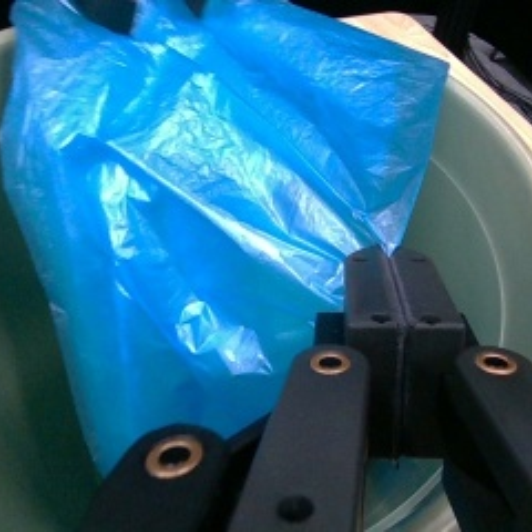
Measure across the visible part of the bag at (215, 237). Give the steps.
Physical size ≈ 10.6 cm
Edge pixels: (25, 237), (402, 237)
Size in the image = 402 − 25 = 377 px
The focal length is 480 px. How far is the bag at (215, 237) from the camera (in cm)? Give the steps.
Depth = focal length × physical size ÷ size in the image = 480 × 10.6 ÷ 377 = 13.5 cm
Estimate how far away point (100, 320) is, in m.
0.119
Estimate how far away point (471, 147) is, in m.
0.181
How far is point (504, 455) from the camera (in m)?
0.055
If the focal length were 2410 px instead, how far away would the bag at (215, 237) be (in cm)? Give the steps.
Depth = focal length × physical size ÷ size in the image = 2410 × 10.6 ÷ 377 = 67.8 cm
